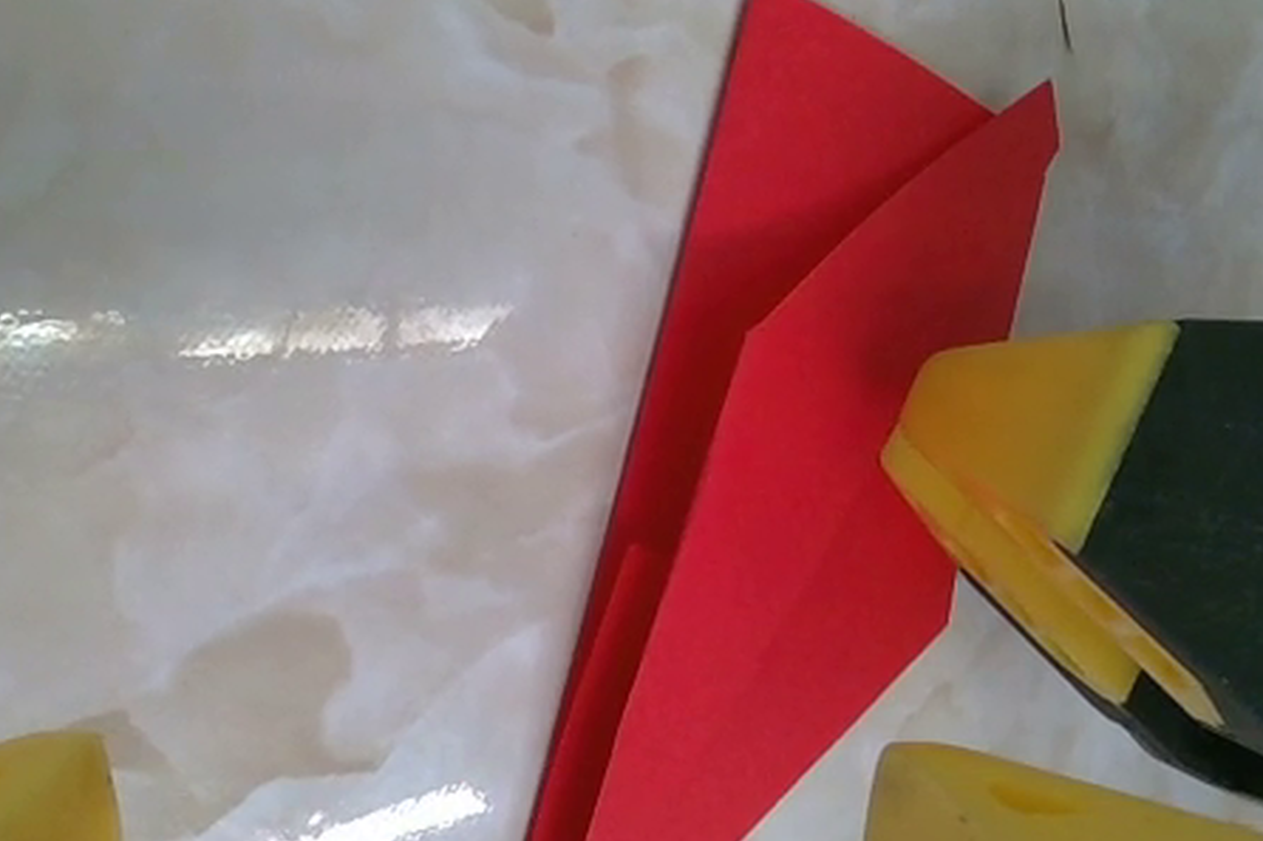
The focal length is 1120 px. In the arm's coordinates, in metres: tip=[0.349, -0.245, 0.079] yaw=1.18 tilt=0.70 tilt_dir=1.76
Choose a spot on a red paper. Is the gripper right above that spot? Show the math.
Red paper: pixel (771, 581)
Going straight down, the gripper lands at: (209, 609)
Error right in the picture ~ 0.102 m
Error up in the picture ~ -0.010 m (measured in the arm's xy plane; from this camera angle, the point appears above the landing spot)
Picture right, in the arm's axes = (cos(yaw), sin(yaw)) = (cos(1.18), sin(1.18)) = (0.381, 0.925)
Picture up, in the arm's axes = (-sin(yaw), cos(yaw)) = (-0.925, 0.381)
Move = error right * picture right + error up * picture up = 0.102 * (0.381, 0.925) + (-0.010) * (-0.925, 0.381) = (0.048, 0.091) m
New position = tip + move = (0.349, -0.245) + (0.048, 0.091) = (0.397, -0.154) m
Length of the move = sqrt(0.048**2 + 0.091**2) = 0.103 m
Lined up (within 0.02 m)? 0.103 >= 0.02, so no
